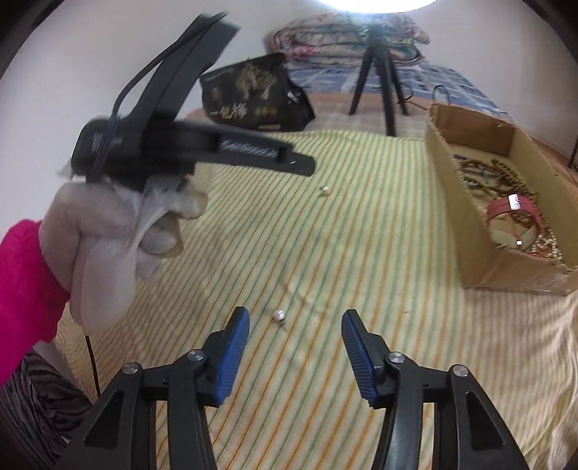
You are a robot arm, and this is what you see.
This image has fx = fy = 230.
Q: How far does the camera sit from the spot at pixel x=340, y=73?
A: 73.7cm
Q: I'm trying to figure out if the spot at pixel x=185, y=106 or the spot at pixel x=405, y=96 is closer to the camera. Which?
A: the spot at pixel x=405, y=96
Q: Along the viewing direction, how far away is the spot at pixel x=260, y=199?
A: 26.3cm
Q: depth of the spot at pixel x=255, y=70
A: 31.8cm
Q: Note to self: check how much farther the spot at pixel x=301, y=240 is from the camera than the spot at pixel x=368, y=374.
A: 14.2cm
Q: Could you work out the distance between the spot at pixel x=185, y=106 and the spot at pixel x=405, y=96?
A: 64.9cm
